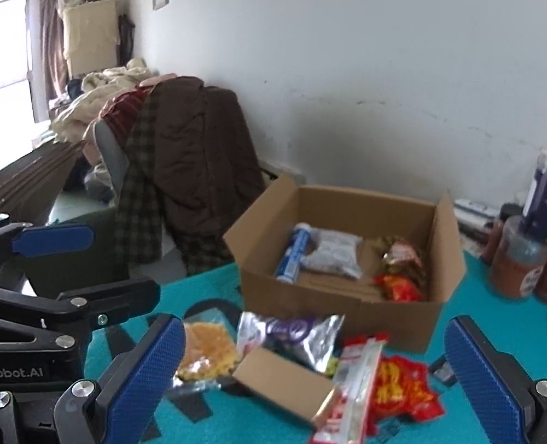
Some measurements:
1. What distance is point (219, 8) from the camera at? Measure in cm. Digits only.
117.9
2. Is point (420, 83) less than 30cm away from where the picture was taken? (Y/N)
N
3. Looking at this photo, what's the depth of point (453, 193)? Measure in cm. Digits only.
64.9
4. closest to cam between point (385, 380) and point (156, 30)?
point (385, 380)
5. Would you say point (380, 306) lies more than 64cm from where the camera is? (Y/N)
N
6. the camera and point (69, 100) less than 400cm apart? (Y/N)
Y
7. How far from point (380, 306) is point (420, 83)? Measure in cm. Digits only.
53.1
8. need distance point (453, 193) to point (385, 380)
Measure in cm. Digits only.
50.4
